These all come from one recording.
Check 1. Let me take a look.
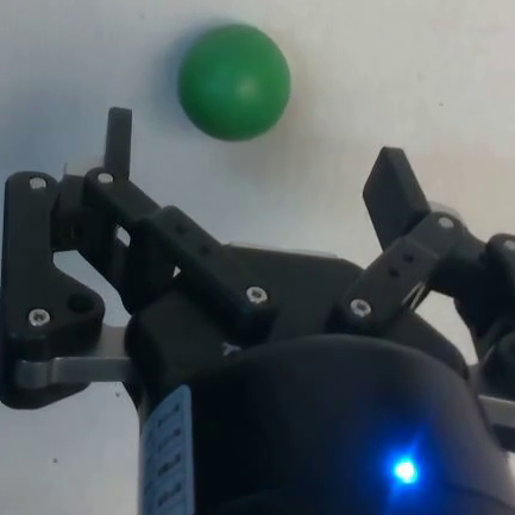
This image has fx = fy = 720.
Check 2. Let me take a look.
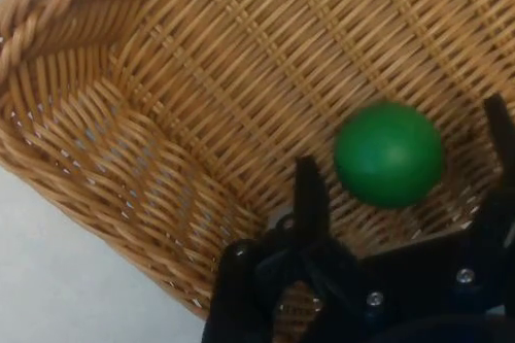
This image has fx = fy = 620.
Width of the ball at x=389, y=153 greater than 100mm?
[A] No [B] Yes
A
